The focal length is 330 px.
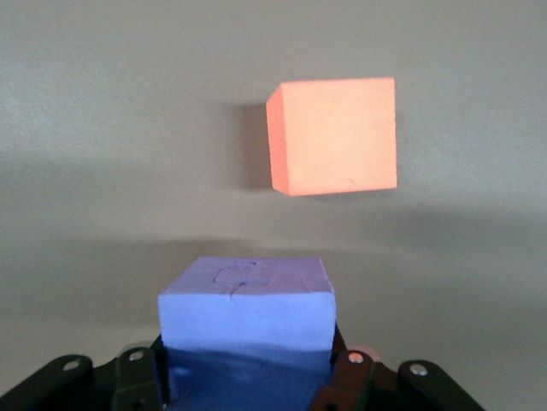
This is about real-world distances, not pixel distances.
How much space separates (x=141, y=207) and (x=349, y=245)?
0.492ft

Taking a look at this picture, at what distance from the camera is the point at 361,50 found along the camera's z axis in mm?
230

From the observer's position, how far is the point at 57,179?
0.693 ft

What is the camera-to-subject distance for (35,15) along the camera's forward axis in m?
0.198

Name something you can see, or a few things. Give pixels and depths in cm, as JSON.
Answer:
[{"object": "orange cube", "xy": [333, 136], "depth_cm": 17.3}, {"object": "purple block", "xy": [246, 309], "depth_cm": 11.2}]

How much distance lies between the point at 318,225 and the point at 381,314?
0.089 m

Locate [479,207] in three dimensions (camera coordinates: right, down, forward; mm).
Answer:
(161, -1, 259)

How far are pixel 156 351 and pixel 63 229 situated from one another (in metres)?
0.142

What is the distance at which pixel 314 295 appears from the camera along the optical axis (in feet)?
0.372

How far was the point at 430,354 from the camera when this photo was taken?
0.269 metres

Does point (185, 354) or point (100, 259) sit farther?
point (100, 259)

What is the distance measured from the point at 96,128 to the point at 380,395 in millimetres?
214

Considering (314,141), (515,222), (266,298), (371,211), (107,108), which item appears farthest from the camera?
(515,222)

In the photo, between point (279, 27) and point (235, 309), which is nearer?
point (235, 309)

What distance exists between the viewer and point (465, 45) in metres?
0.241

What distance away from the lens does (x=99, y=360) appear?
22.9 cm

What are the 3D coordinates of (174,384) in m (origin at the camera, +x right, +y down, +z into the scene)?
(-0.036, 0.063, 0.117)

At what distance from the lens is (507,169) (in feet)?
0.849
